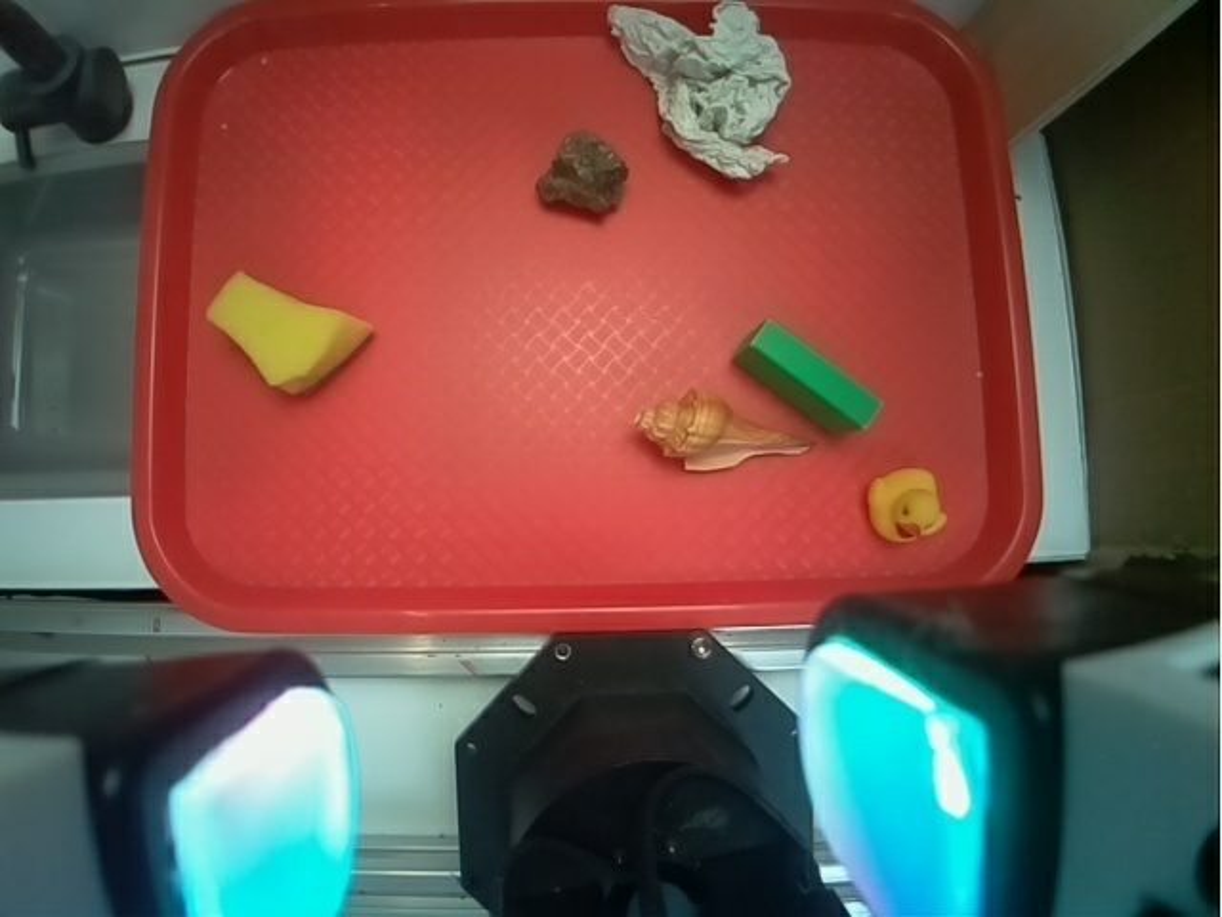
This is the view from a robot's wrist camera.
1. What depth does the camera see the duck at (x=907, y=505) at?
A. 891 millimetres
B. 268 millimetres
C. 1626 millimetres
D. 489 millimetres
B.
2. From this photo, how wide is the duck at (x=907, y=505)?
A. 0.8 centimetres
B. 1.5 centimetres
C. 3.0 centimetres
C.
